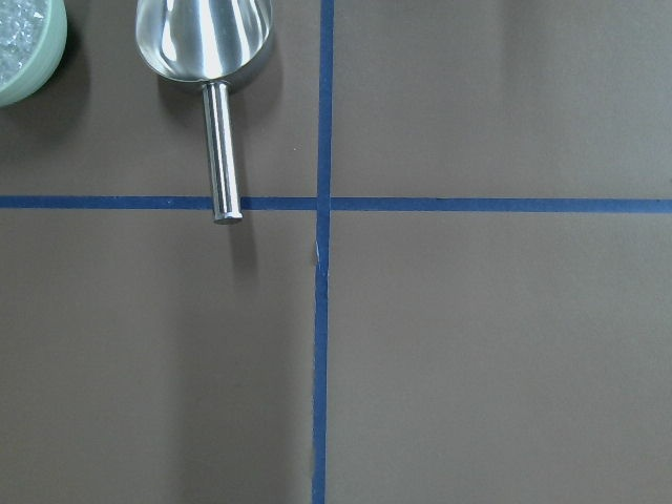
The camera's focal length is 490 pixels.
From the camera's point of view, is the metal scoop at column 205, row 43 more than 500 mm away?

no

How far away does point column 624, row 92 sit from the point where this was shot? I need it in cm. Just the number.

36.1

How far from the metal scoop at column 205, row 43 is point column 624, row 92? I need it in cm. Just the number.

31.0

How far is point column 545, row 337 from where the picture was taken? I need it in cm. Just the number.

35.9

